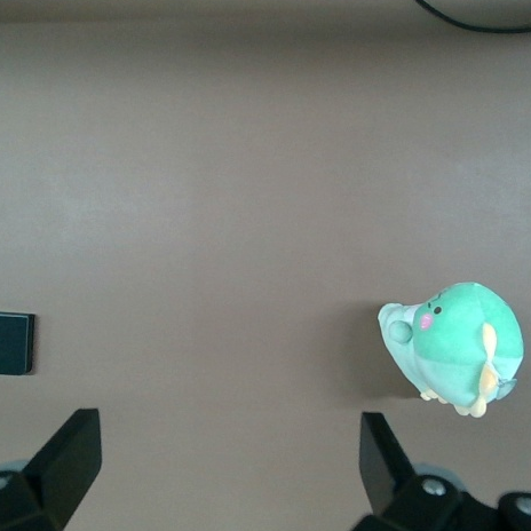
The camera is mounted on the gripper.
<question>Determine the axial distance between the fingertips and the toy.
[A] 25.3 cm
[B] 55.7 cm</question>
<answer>A</answer>
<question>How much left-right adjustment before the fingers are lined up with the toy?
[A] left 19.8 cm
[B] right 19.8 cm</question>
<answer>B</answer>
